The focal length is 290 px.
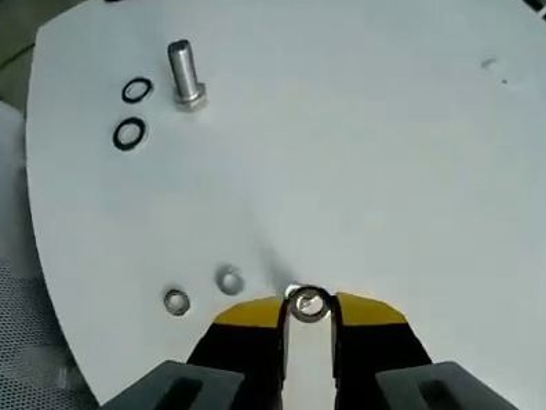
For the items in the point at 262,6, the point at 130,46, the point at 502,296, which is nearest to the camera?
the point at 502,296

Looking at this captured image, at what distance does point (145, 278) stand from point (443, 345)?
0.231 meters

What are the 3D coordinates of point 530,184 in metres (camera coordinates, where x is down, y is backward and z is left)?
(-0.012, -0.237, -0.292)

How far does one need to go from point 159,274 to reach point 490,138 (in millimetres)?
352

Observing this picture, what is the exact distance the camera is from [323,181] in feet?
0.747

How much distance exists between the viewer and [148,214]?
0.212 meters

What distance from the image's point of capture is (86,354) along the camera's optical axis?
170 millimetres

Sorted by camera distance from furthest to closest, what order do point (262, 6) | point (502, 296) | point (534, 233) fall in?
point (262, 6), point (534, 233), point (502, 296)

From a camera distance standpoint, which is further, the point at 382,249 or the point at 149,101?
the point at 149,101

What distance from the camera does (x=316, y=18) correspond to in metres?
0.307

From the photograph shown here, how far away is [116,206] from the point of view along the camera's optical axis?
0.213 metres

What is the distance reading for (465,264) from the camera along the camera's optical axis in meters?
0.206

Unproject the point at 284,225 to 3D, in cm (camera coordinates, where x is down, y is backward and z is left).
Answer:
(1.5, -21.4, -0.9)

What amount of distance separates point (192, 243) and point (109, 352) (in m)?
0.111

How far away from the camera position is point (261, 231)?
0.212 metres

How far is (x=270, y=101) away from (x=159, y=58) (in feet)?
0.459

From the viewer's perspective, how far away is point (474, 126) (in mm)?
260

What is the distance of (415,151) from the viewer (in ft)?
0.796

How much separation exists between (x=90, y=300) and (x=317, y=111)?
0.252 m

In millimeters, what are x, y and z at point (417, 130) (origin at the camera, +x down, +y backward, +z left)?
(-70, -251, -139)

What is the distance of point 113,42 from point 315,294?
360 millimetres

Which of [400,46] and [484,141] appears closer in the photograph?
[484,141]

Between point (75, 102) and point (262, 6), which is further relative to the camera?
point (262, 6)
